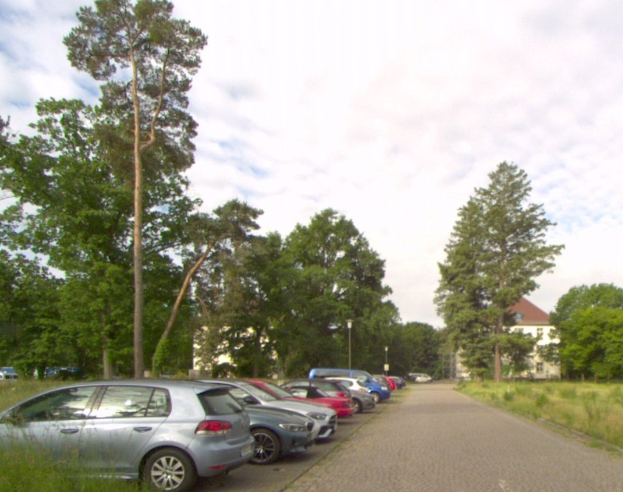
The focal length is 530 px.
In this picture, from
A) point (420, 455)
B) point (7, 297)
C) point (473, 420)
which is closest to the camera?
point (420, 455)

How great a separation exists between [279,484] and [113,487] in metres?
2.64

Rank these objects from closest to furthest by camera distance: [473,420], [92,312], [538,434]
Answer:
[538,434]
[473,420]
[92,312]

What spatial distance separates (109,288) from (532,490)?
162 feet

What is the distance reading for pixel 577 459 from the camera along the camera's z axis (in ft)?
29.7

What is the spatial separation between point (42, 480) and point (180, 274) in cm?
6093

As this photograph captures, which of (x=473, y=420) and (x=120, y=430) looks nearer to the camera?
(x=120, y=430)

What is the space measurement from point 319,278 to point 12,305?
3733cm

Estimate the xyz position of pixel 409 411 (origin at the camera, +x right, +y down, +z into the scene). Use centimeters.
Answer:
(424, 705, 2201)

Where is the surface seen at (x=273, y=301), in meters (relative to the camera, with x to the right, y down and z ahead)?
(-4.41, 7.27, 71.59)

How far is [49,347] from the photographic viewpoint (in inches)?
2946

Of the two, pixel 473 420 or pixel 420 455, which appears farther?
pixel 473 420

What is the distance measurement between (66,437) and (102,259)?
164 feet

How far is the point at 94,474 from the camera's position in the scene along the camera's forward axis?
667cm

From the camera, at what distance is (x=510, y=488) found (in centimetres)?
679

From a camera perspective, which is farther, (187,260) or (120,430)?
(187,260)

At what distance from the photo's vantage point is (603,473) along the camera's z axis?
7631mm

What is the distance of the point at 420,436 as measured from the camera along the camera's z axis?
1297cm

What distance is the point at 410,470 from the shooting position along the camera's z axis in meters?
8.31

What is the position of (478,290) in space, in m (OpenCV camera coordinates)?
(21.97, 5.24, 67.70)

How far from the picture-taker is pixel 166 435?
6809mm

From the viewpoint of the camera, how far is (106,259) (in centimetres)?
5515

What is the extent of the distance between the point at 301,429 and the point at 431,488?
3093 millimetres
